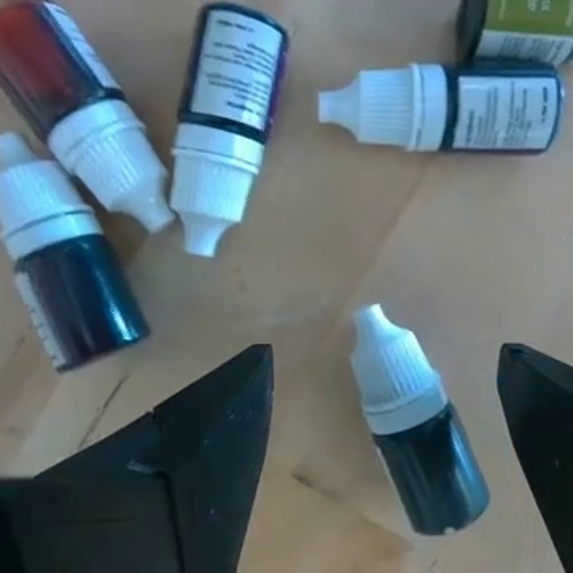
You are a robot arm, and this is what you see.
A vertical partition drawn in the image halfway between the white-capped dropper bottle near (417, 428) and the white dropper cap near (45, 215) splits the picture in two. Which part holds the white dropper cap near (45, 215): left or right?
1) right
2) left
2)
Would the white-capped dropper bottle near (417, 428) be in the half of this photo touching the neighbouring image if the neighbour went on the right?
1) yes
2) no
1)
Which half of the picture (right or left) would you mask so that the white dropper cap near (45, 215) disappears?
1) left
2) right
1)
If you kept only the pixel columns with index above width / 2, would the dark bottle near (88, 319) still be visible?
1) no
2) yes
1)
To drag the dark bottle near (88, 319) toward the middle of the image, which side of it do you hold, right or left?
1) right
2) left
1)
